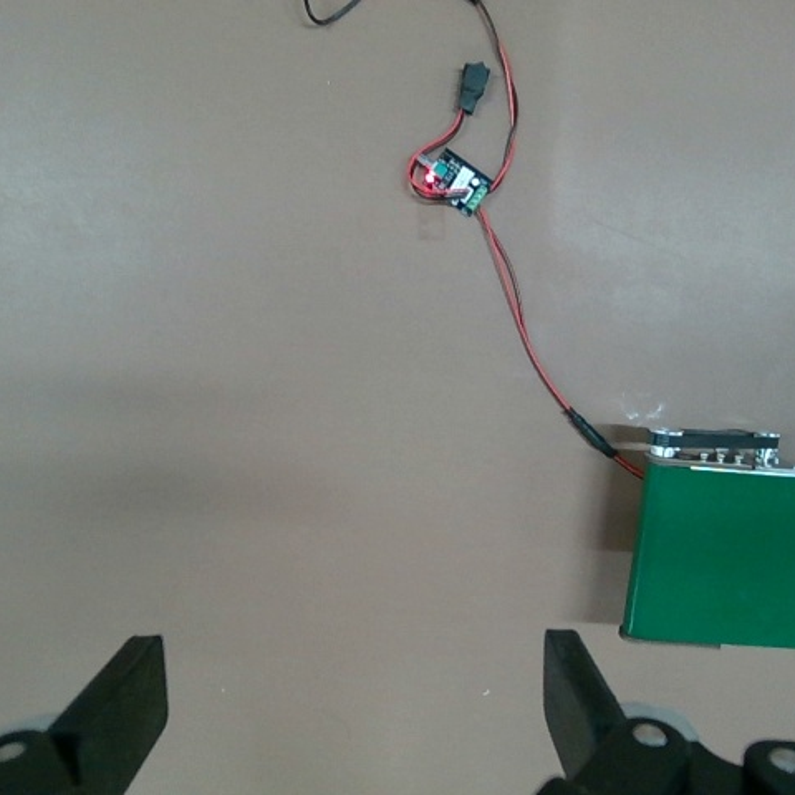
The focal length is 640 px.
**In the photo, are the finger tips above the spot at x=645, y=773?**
yes

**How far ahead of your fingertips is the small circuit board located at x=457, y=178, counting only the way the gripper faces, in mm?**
384 mm

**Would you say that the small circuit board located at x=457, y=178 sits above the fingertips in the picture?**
yes

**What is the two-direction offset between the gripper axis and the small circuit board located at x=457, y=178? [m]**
right: 0.058 m, up: 0.216 m

